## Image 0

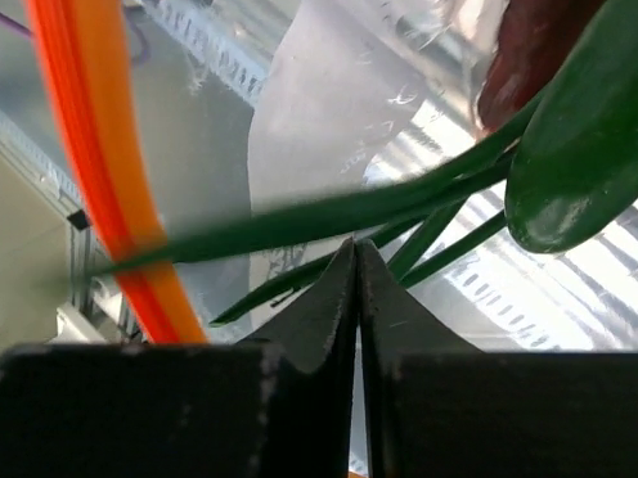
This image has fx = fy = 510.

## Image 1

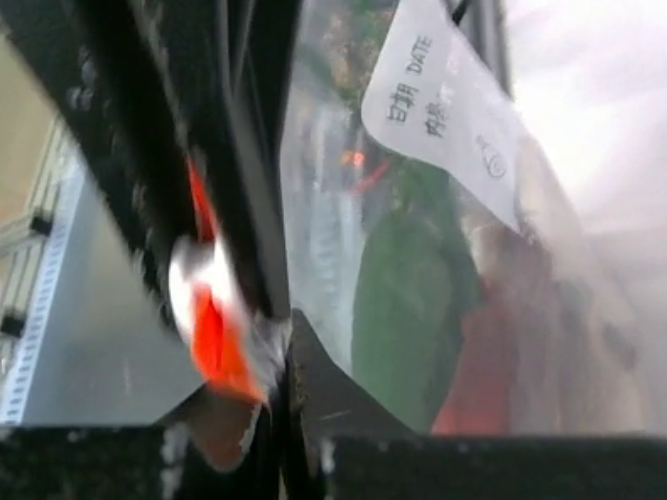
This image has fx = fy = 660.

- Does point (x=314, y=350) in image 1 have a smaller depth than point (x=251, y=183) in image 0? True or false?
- True
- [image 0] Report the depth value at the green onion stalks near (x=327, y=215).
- Approximately 6.1 in
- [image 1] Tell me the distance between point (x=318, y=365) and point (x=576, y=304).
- Approximately 10.9 in
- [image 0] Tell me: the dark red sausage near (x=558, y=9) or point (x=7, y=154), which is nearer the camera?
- The dark red sausage near (x=558, y=9)
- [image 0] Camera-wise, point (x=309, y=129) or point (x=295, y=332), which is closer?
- Point (x=295, y=332)
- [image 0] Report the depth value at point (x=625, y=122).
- Approximately 4.8 in
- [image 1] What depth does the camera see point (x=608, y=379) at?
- Approximately 13.1 in
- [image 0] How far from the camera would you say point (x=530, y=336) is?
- Approximately 15.1 in
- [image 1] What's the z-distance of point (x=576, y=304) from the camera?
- Approximately 13.9 in
